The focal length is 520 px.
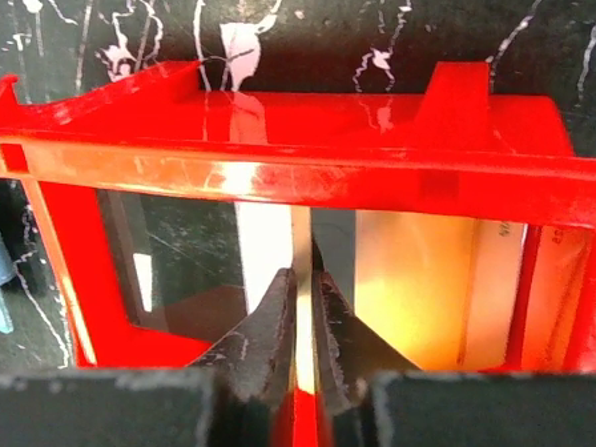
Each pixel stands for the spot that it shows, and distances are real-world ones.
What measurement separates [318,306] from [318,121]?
0.050 m

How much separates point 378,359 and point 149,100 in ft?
0.333

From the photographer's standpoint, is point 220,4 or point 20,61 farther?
point 20,61

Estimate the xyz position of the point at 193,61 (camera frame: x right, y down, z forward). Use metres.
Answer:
(-0.034, -0.053, 0.172)

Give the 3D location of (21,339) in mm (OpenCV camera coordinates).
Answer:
(-151, 64, 288)

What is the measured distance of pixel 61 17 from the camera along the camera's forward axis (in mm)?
183

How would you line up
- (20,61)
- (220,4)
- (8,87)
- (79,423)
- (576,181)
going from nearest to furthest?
(79,423)
(576,181)
(8,87)
(220,4)
(20,61)

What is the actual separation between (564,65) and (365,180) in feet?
0.293

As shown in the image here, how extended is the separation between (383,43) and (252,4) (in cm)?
4.2

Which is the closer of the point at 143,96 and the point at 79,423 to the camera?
the point at 79,423

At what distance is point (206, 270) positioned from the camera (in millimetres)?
215

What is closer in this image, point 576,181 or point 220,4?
point 576,181

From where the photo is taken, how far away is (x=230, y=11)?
0.163m

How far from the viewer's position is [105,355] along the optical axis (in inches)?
6.83

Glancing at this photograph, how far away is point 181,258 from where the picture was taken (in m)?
0.217

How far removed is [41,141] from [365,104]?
0.085 metres

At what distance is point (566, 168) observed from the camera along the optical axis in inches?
3.06

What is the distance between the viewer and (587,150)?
14.9cm

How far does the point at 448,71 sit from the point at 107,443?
131 millimetres

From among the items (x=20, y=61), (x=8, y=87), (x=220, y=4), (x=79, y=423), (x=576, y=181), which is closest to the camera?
(x=79, y=423)

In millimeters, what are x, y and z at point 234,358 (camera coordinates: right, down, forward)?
(-10, 22, 85)

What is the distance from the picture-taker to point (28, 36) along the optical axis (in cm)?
19.1

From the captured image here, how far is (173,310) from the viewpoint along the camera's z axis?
0.756ft
